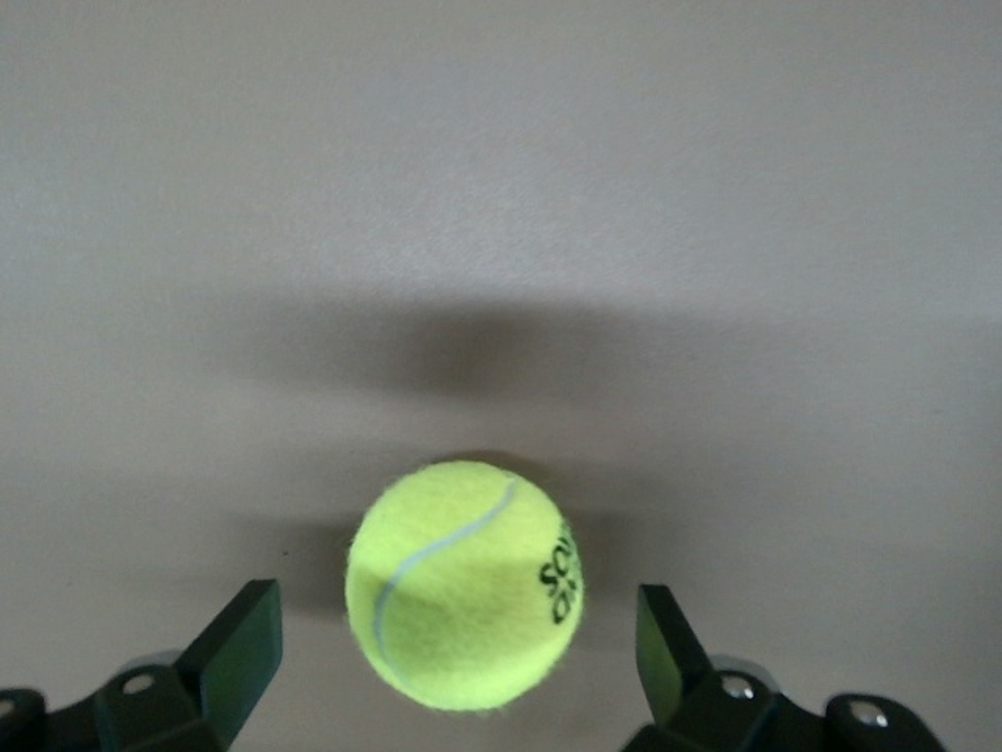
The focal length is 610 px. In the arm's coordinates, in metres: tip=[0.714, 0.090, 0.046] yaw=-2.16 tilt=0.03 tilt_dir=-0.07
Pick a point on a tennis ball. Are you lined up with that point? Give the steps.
Tennis ball: at (465, 583)
Going straight down, the gripper lands at: (465, 599)
Offset right in the image ~ 0.002 m
Offset up in the image ~ 0.013 m
Image right, in the arm's axes = (cos(yaw), sin(yaw)) = (cos(-2.16), sin(-2.16)) = (-0.556, -0.831)
Image up, in the arm's axes = (-sin(yaw), cos(yaw)) = (0.831, -0.556)
Move = offset right * image right + offset up * image up = 0.002 * (-0.556, -0.831) + 0.013 * (0.831, -0.556) = (0.010, -0.009) m
Goal = tip + move = (0.714, 0.090) + (0.010, -0.009) = (0.724, 0.081) m
Length of the move = sqrt(0.010**2 + (-0.009)**2) = 0.013 m
Lined up (within 0.02 m)? 0.013 < 0.02, so yes
